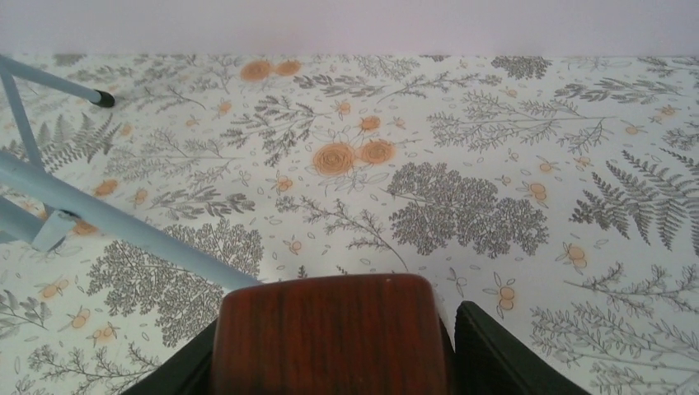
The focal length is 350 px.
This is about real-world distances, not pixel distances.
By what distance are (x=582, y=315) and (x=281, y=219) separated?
23.4 cm

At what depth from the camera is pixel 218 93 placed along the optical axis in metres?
0.41

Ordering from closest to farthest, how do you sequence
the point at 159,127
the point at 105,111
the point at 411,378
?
the point at 411,378, the point at 159,127, the point at 105,111

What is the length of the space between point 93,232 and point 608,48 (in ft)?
1.75

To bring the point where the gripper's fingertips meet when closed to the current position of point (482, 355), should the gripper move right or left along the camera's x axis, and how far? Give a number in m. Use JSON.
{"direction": "right", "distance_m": 0.026}

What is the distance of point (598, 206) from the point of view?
27.3 cm

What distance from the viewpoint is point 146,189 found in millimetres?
346

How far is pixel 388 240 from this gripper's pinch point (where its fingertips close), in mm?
189

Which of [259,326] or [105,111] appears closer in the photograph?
[259,326]

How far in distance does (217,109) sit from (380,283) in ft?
1.25

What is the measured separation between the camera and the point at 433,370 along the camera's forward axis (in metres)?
0.06

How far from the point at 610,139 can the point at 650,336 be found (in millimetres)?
168

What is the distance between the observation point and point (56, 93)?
46.0 centimetres

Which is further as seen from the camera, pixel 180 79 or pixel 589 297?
pixel 180 79

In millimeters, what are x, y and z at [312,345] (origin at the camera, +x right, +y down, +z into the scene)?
(-7, 27, 66)

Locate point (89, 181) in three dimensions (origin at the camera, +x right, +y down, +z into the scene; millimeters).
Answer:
(-271, -20, 363)

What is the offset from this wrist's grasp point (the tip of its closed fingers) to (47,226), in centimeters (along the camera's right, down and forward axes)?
(-16.3, -2.0, 9.1)

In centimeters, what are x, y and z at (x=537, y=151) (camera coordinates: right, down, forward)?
(16.4, -4.4, 31.0)

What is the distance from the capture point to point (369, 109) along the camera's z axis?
0.37m

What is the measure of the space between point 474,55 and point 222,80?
0.971ft

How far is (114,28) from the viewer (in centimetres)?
45.8

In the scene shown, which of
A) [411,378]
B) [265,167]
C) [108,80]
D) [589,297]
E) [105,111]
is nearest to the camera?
[411,378]

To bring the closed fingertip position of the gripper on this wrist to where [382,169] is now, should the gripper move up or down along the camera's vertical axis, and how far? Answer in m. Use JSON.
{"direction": "up", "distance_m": 0.062}

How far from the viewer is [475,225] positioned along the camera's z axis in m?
0.28

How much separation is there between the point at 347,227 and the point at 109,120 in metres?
0.33

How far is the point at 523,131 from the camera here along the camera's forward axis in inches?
12.76

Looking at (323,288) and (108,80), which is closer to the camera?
(323,288)
